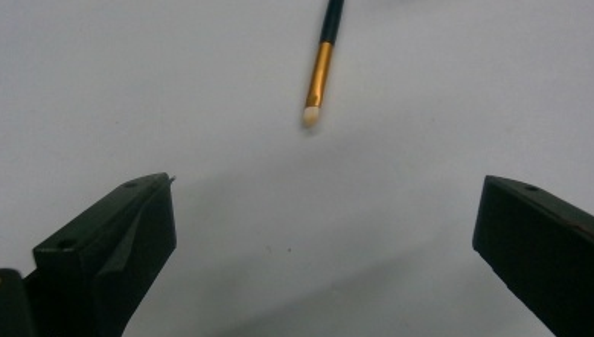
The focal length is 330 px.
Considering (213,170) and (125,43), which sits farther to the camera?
(125,43)

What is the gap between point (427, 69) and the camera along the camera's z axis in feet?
0.513

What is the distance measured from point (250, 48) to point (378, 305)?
127mm

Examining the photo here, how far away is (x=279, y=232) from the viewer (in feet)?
0.411

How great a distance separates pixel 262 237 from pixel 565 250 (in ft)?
0.292

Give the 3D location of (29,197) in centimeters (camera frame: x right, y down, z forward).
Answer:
(-10.8, 1.2, 13.1)

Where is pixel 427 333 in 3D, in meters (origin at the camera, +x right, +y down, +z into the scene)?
(0.044, 0.056, 0.112)

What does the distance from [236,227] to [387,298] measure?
6.0 centimetres

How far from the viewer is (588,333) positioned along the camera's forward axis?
0.065 metres

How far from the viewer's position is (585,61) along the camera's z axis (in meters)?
0.158

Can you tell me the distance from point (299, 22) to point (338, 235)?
0.110 metres

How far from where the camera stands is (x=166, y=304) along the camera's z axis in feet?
0.376

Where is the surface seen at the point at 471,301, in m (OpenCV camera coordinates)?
(0.061, 0.047, 0.116)

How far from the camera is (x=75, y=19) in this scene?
6.70 inches

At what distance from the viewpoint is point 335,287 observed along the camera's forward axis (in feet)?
0.384

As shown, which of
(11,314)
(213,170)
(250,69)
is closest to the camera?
(11,314)

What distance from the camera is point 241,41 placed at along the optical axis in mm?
163

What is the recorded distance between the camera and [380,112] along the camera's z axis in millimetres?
147

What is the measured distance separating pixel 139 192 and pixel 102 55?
11.6 centimetres

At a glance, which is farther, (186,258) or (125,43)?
(125,43)

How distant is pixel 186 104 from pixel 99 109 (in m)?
0.039

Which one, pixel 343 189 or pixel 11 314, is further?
pixel 343 189

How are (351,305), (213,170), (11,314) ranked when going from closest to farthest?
1. (11,314)
2. (351,305)
3. (213,170)
